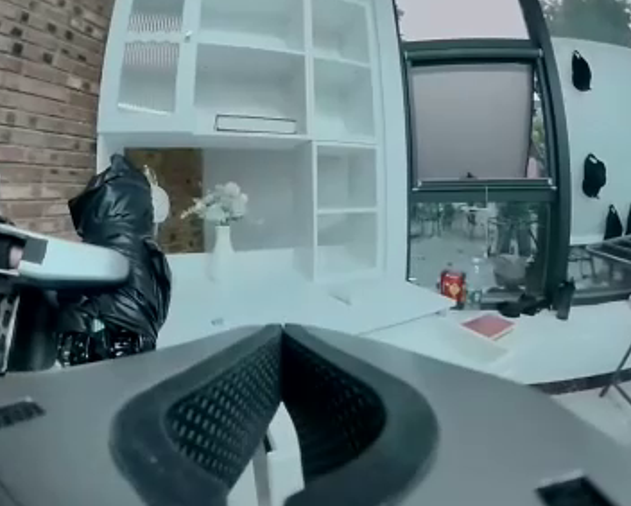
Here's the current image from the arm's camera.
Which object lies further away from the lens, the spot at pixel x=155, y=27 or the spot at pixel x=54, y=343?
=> The spot at pixel x=155, y=27.
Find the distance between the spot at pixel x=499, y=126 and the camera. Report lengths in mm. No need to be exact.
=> 1350 mm.
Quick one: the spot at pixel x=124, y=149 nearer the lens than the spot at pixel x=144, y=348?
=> No.
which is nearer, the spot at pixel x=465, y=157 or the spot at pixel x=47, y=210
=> The spot at pixel x=47, y=210.
